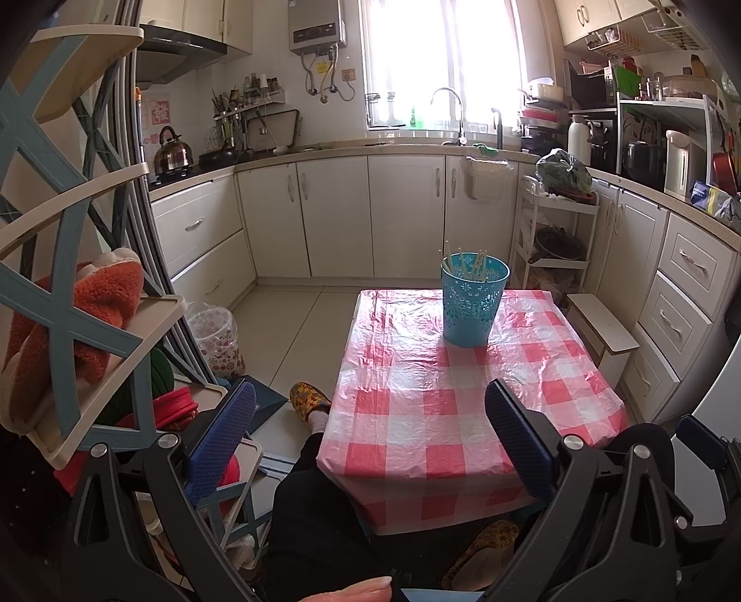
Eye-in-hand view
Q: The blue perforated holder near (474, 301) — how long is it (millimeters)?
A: 203
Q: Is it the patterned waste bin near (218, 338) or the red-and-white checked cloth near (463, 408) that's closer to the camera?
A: red-and-white checked cloth
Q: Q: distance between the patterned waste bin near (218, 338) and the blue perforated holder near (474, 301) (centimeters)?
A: 86.6
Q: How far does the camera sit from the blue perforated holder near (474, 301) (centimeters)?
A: 48.2
